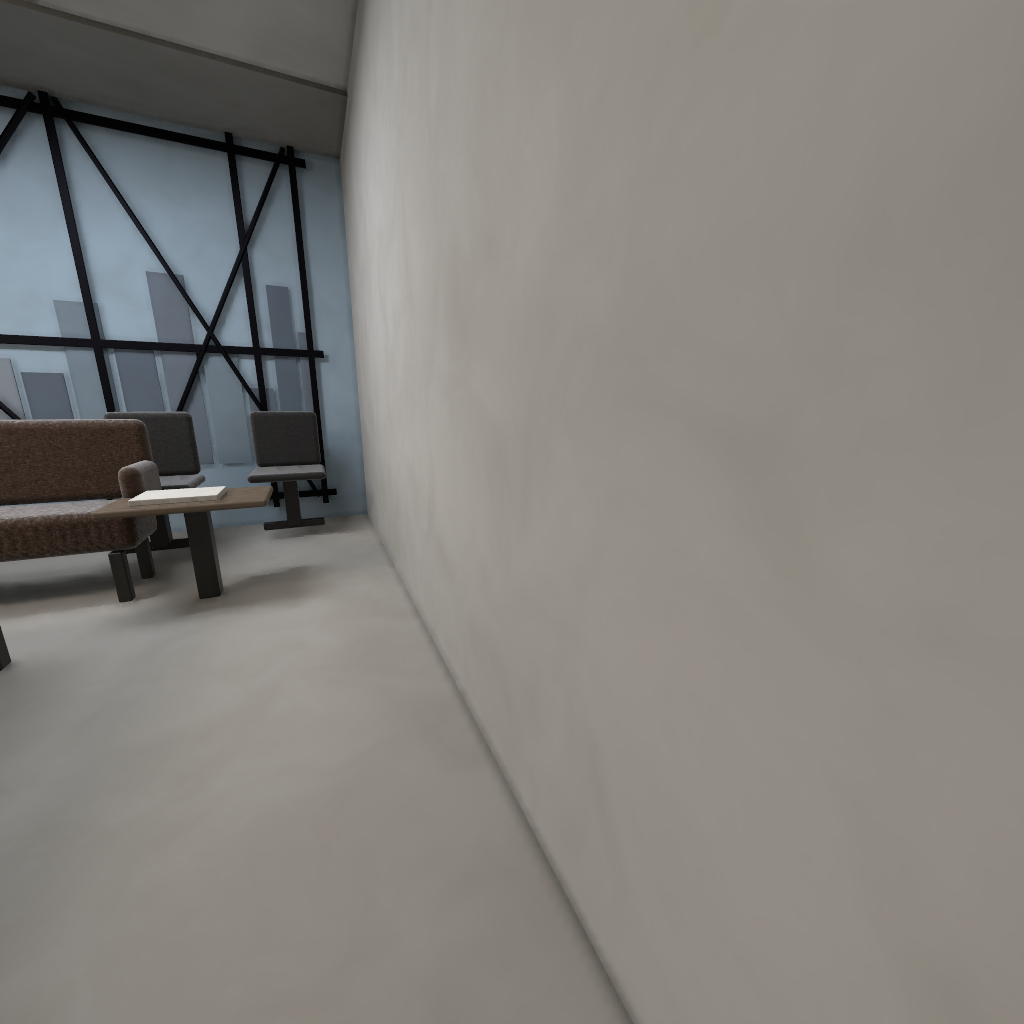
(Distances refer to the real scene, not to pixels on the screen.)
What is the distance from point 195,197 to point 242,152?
18.95 inches

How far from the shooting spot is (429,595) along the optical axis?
1945 millimetres

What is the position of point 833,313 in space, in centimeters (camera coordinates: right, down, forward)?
(27.1, -16.7, 36.3)

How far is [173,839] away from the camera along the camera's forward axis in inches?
41.66

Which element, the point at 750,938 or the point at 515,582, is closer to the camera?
the point at 750,938

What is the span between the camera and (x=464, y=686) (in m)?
1.548

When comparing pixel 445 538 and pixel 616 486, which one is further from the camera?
pixel 445 538

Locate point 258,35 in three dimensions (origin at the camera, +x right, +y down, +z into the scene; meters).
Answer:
(-1.378, -2.590, 2.338)

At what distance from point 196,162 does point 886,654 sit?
4.628 metres

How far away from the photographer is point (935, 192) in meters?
0.298

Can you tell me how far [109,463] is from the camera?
7.919 ft

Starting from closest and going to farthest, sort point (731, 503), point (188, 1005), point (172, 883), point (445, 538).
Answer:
point (731, 503), point (188, 1005), point (172, 883), point (445, 538)

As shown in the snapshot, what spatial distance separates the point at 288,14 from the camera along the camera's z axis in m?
2.211

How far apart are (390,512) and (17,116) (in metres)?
3.385

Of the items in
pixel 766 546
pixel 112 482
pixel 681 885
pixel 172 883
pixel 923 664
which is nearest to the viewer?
pixel 923 664

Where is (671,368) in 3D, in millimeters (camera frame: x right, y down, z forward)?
(196, -176, 529)

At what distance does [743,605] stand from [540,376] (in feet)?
1.796

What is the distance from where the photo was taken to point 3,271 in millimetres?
2850

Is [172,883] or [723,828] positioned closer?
[723,828]

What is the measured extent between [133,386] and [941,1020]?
4516 millimetres

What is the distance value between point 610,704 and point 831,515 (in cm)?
48.0

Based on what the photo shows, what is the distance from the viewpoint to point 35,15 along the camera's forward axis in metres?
2.191

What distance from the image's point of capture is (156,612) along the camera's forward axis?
2.201m
